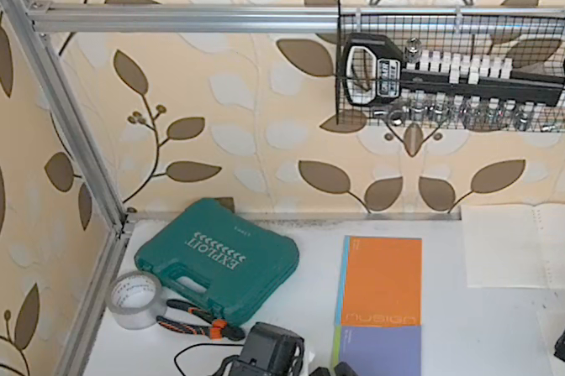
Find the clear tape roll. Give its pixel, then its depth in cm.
(137, 299), 110.3 cm
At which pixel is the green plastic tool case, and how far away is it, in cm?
(207, 256), 110.6 cm
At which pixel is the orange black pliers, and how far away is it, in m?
(214, 329), 1.051 m
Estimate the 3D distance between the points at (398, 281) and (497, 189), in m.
0.28
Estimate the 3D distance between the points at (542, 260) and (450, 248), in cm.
17.3
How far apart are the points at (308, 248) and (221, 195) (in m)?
0.21
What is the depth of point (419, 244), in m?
1.19
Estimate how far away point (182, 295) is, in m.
1.08
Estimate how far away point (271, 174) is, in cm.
119.6
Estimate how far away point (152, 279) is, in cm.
108.7
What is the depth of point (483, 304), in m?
1.08
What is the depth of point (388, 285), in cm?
112.2
